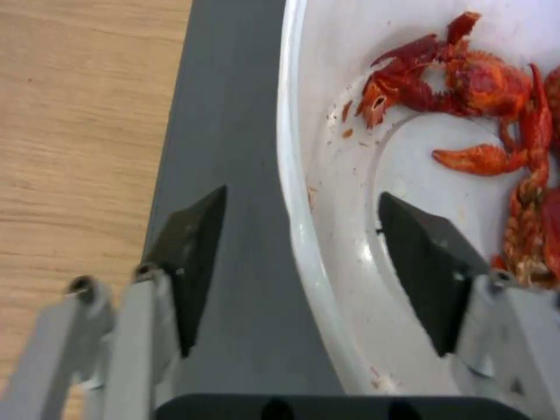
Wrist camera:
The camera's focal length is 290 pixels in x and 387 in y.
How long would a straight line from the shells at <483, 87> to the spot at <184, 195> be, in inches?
About 7.5 in
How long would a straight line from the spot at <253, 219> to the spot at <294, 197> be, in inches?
About 3.3 in
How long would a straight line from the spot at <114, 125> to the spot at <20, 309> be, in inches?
About 3.6 in
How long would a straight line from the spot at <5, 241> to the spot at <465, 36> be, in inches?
About 11.2 in
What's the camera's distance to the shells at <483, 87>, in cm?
About 17.5 cm
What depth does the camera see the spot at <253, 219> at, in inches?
About 6.6 in
